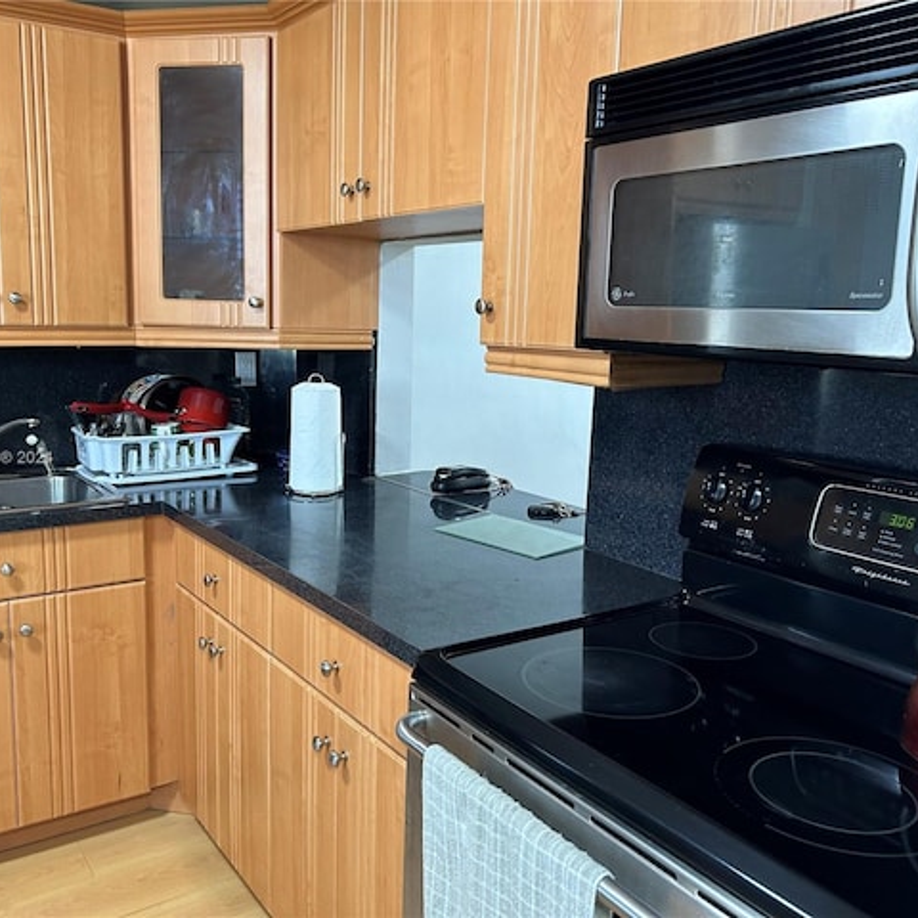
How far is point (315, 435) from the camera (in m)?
2.31
